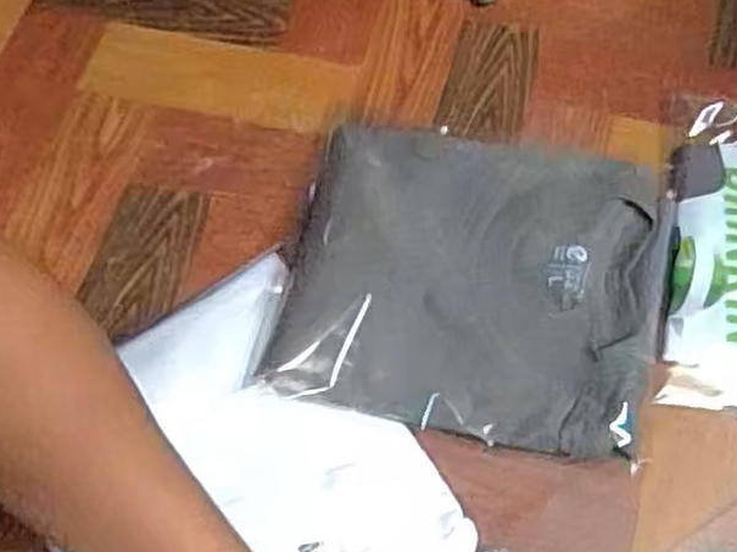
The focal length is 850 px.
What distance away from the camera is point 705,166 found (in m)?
0.624

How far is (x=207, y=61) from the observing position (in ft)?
2.351

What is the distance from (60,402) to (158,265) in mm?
271

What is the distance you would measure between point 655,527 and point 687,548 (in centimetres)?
2.5

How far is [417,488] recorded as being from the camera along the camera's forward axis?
53.7 centimetres

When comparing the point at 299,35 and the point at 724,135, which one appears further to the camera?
the point at 299,35

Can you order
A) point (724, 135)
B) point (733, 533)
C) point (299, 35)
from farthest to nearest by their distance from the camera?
point (299, 35), point (724, 135), point (733, 533)

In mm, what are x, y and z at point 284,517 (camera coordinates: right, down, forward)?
(-50, 149, 532)

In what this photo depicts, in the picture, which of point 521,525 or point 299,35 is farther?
point 299,35

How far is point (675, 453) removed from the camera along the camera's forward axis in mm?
550

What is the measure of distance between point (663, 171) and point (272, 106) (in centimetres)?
30.9

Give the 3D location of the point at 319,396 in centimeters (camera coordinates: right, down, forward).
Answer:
(-3.0, 7.7, 54.9)

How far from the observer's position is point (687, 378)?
0.566 meters

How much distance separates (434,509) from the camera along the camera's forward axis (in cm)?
53.3

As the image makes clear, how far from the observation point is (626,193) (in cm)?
61.8

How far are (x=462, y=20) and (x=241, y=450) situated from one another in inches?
15.51

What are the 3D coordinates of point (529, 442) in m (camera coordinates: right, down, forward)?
(0.104, 0.108, 0.542)

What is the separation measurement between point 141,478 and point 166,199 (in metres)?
0.303

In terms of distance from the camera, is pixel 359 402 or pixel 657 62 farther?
pixel 657 62

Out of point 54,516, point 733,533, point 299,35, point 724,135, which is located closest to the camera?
point 54,516

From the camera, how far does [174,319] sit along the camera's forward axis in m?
0.581

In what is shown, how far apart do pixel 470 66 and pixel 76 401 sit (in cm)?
42.9

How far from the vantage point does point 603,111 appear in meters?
0.664
